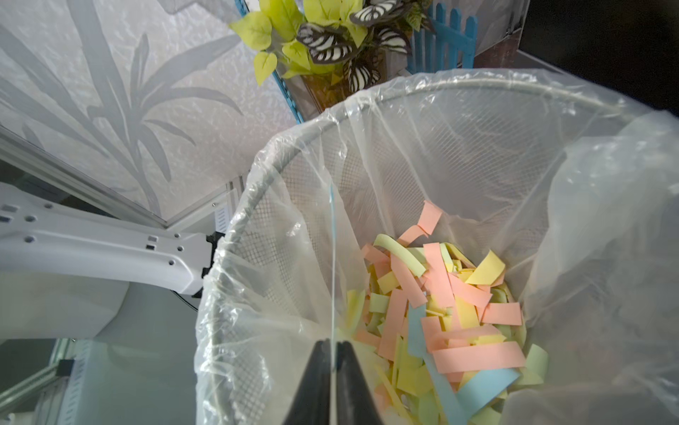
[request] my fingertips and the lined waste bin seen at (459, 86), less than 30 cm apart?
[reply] yes
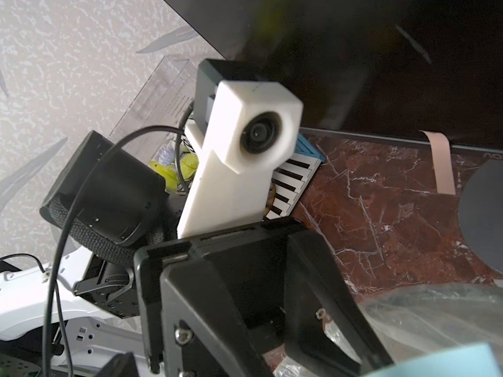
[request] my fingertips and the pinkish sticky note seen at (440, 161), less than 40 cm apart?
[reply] yes
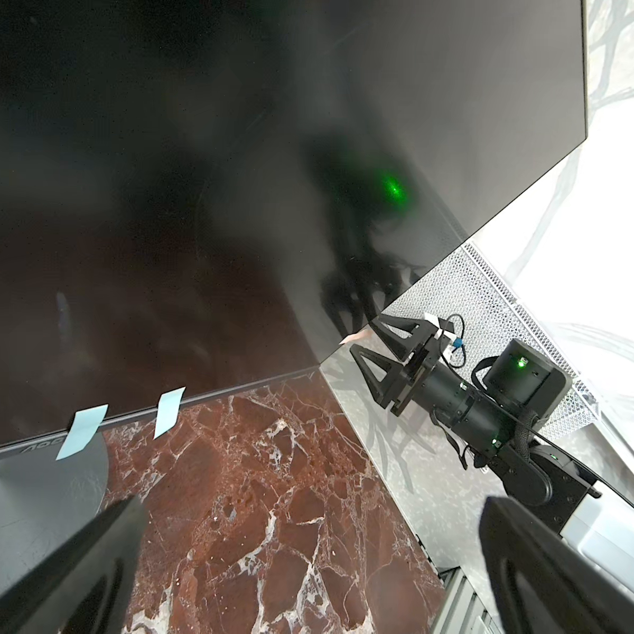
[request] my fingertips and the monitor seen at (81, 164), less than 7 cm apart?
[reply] no
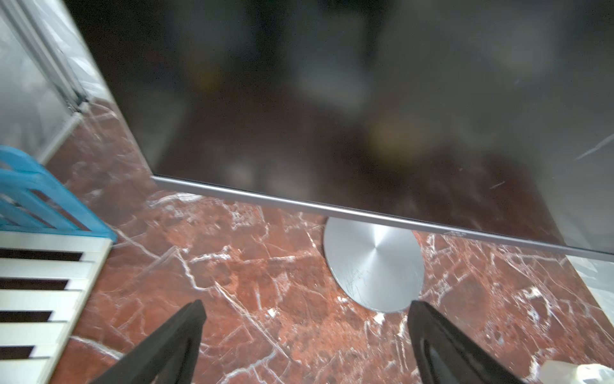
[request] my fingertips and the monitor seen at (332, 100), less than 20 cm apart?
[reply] yes
